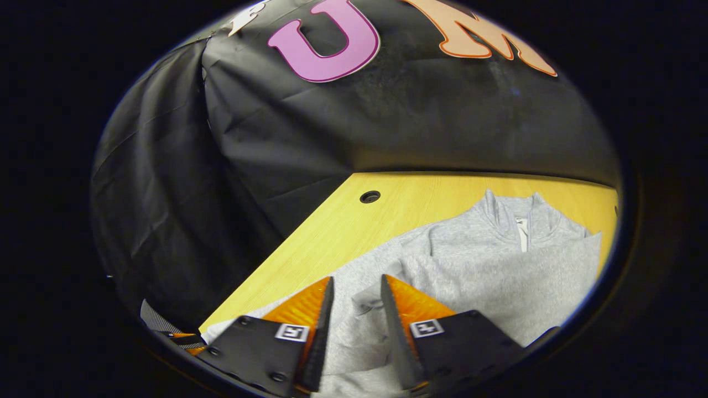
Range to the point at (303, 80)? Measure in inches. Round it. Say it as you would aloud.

Fifteen inches

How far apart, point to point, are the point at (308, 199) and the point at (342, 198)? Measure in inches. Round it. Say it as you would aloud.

Eight inches

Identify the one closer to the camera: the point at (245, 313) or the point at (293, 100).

The point at (245, 313)

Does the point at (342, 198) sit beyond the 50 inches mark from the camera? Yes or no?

No

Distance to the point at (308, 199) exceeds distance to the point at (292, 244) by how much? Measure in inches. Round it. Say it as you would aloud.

Ten inches

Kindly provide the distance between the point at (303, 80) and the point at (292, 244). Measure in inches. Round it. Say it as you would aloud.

Twenty inches

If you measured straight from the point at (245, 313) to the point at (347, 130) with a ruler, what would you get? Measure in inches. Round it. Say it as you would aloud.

Twenty-two inches

